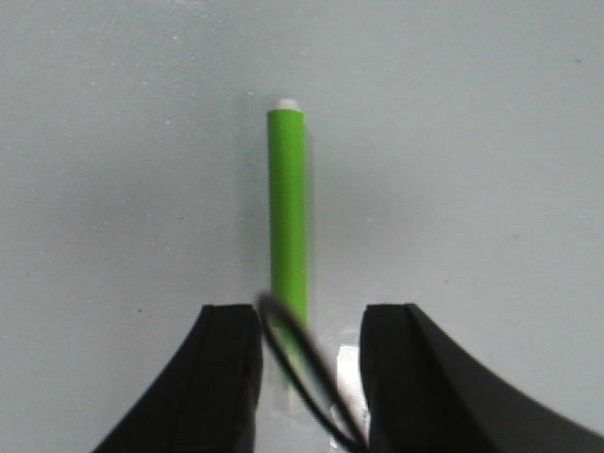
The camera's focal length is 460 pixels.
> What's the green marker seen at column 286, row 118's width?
about 1.6 cm
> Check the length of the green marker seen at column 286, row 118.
about 9.4 cm
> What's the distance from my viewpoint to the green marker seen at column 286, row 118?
about 19.9 cm
